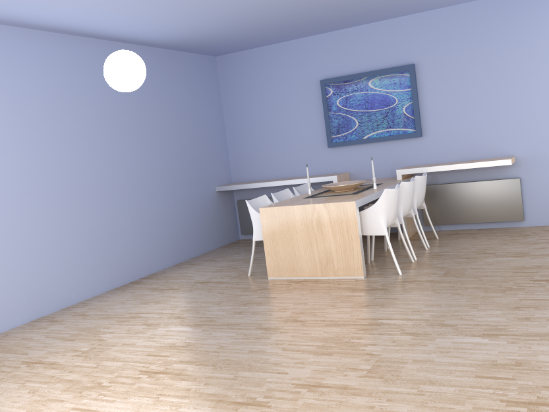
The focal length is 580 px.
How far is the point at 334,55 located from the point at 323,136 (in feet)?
3.53

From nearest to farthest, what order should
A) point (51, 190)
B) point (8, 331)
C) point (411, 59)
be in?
point (8, 331), point (51, 190), point (411, 59)

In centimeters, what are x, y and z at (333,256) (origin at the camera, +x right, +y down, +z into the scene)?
(56, 47, 548)

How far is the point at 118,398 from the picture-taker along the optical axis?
335cm

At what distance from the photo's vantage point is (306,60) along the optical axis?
7.80m

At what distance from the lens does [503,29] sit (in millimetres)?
6654

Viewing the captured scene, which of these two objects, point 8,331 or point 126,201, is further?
point 126,201

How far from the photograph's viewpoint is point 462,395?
2837 mm

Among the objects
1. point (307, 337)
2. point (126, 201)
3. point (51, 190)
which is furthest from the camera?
point (126, 201)

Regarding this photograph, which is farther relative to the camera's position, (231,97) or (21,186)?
(231,97)

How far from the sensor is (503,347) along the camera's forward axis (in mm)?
3357

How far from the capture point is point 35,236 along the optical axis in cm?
547

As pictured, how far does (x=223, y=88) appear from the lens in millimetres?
8438

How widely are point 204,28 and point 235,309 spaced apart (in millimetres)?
3272

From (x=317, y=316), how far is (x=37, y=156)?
308cm

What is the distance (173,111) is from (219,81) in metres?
1.27

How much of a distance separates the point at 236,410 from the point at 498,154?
5087 millimetres

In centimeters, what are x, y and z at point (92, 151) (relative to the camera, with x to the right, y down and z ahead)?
(-192, -58, 617)

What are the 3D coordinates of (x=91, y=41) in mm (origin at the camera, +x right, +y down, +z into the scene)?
(-1966, -1768, 6236)

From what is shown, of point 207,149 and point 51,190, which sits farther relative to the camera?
point 207,149

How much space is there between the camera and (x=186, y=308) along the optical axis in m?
5.11

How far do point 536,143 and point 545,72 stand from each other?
0.81m

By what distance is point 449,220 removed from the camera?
283 inches
